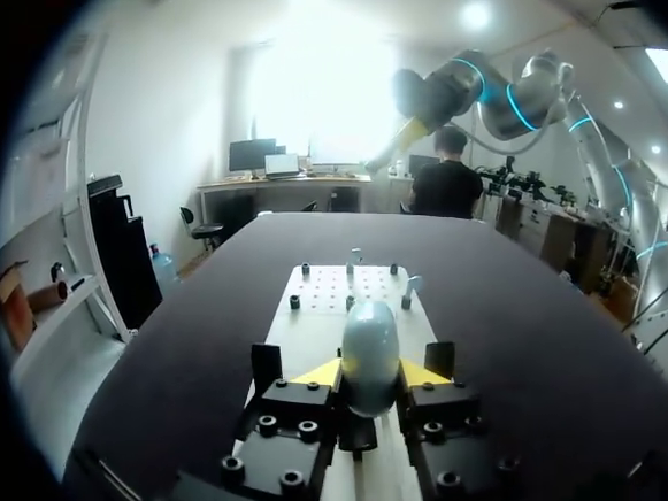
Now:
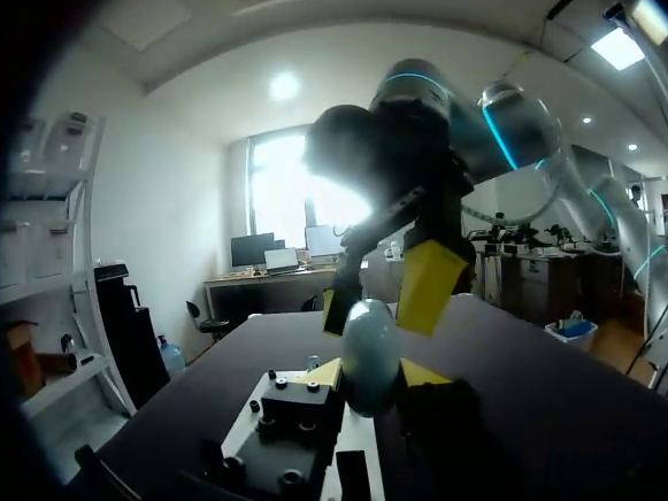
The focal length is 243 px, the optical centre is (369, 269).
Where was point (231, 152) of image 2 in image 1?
[238, 58]
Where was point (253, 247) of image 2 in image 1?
[253, 152]
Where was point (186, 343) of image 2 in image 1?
[178, 249]
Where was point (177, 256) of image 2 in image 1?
[173, 163]
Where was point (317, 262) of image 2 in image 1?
[319, 170]
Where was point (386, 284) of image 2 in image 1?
[385, 199]
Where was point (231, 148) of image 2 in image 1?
[239, 54]
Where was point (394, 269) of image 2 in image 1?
[396, 186]
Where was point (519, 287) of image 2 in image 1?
[516, 231]
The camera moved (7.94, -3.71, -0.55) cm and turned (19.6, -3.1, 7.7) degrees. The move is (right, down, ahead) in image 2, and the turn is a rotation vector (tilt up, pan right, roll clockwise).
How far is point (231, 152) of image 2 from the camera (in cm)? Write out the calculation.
In image 1: (238, 58)
Lens distortion: too large to triangulate
Depth ≈ 259.2 cm
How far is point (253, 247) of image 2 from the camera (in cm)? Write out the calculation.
In image 1: (253, 152)
Lens distortion: too large to triangulate
Depth ≈ 241.8 cm
